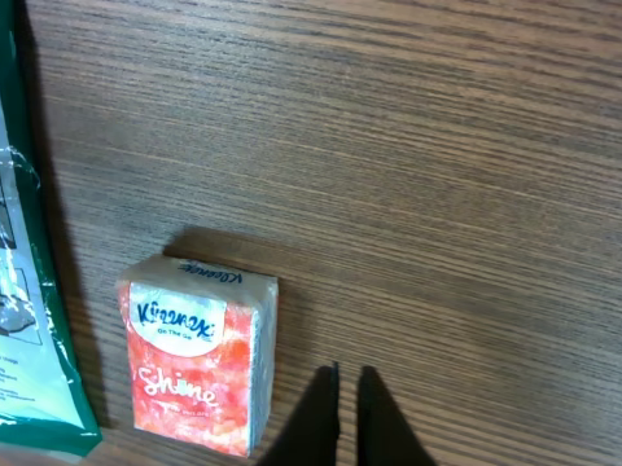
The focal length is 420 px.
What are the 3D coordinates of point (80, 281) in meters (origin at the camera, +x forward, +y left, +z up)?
(0.195, 0.102, -0.022)

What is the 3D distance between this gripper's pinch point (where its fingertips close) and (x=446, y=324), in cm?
7.2

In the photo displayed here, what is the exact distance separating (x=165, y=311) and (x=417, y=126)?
0.106 metres

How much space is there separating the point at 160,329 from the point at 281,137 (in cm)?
8.0

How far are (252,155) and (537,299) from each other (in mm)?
111

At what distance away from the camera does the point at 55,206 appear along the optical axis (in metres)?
0.181

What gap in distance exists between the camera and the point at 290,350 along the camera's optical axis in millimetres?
178

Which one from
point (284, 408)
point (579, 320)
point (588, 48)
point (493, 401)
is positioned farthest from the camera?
point (284, 408)

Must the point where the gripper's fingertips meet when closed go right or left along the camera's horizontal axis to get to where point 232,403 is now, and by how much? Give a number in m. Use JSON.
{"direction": "left", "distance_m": 0.037}

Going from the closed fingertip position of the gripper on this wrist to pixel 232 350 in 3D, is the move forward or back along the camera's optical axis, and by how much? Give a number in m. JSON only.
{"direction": "forward", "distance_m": 0.056}

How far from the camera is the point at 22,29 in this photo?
0.154m

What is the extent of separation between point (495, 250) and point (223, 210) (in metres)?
0.099

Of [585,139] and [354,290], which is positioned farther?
[354,290]

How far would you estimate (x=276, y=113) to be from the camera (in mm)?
140

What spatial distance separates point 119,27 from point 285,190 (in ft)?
0.251

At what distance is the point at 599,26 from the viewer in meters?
0.106

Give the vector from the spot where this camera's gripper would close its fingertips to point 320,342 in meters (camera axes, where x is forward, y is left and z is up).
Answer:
(0.077, 0.004, -0.010)

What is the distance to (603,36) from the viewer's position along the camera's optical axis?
10.7 cm

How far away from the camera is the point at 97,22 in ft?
0.478

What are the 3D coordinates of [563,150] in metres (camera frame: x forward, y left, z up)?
(0.120, -0.076, 0.025)

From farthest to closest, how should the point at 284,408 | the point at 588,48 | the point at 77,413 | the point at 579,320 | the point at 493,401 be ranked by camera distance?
the point at 77,413, the point at 284,408, the point at 493,401, the point at 579,320, the point at 588,48

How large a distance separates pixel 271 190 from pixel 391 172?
0.142 ft

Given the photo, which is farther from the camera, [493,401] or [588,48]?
[493,401]

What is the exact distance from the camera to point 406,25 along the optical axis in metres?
0.120

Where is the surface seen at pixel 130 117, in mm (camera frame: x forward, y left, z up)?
(156, 64, 42)

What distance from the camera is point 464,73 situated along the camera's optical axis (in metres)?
0.120

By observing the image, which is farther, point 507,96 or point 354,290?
point 354,290
